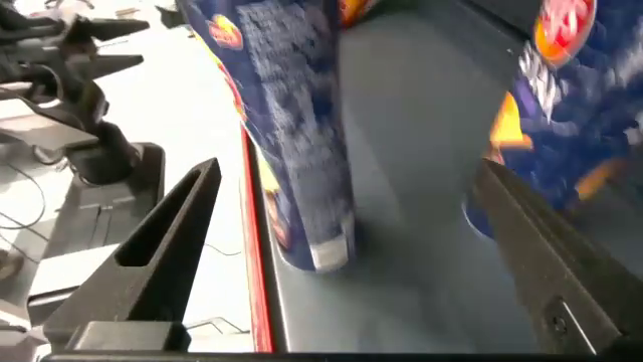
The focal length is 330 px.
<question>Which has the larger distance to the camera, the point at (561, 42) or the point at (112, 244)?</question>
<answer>That's the point at (112, 244).</answer>
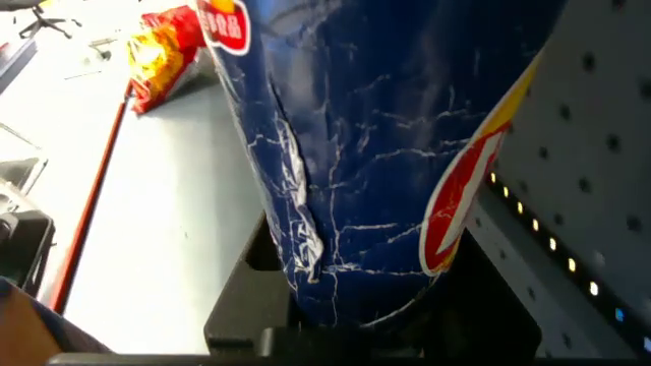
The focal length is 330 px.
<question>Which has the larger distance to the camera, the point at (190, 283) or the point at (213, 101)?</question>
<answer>That's the point at (213, 101).</answer>
